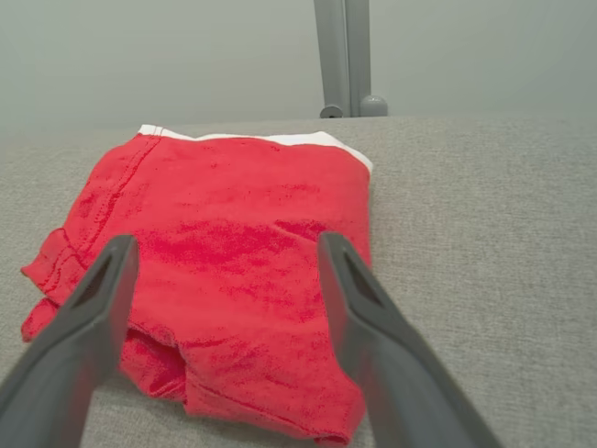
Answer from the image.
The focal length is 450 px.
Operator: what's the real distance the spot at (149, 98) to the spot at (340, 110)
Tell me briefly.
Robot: Roughly 13.2 inches in a straight line.
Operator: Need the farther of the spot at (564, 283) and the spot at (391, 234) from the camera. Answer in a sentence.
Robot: The spot at (391, 234) is deeper.
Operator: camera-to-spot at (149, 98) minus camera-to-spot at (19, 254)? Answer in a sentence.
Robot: It's 19.0 inches deeper.
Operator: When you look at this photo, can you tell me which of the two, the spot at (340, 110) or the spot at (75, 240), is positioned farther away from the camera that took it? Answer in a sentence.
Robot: The spot at (340, 110) is further away.
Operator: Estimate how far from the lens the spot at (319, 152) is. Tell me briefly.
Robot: Close to 10.6 inches.
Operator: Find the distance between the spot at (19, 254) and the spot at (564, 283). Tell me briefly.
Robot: 12.7 inches or so.
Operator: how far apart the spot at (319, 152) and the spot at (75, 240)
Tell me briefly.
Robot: Best guess: 5.7 inches.
